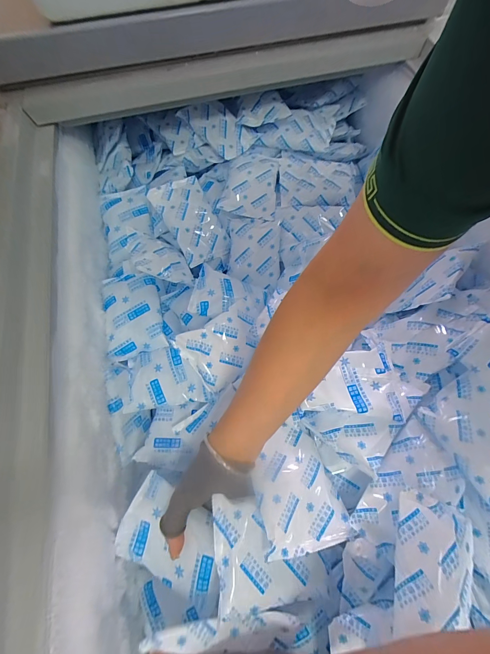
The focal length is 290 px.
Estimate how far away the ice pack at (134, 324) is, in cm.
46.9
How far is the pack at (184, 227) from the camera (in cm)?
53.1
